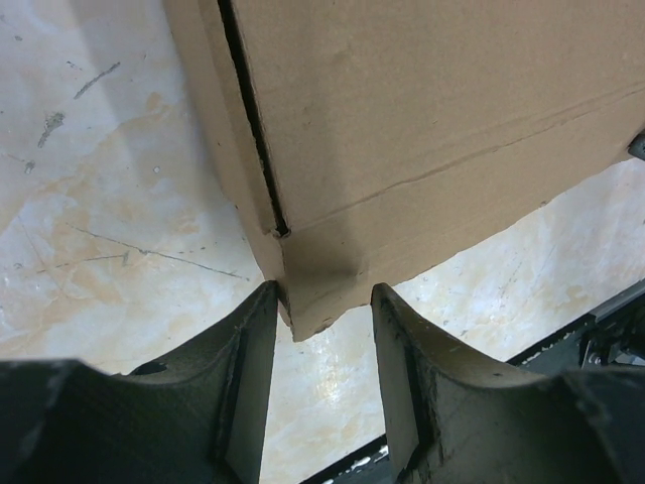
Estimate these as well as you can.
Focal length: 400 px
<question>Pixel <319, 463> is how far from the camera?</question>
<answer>286 mm.</answer>
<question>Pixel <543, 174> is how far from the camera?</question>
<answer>195 mm.</answer>
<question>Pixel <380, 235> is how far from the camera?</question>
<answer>147 mm.</answer>
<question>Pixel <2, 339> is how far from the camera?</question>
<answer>153 mm.</answer>
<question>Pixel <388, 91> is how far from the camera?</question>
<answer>121 mm.</answer>
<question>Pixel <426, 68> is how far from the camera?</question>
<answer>124 mm.</answer>
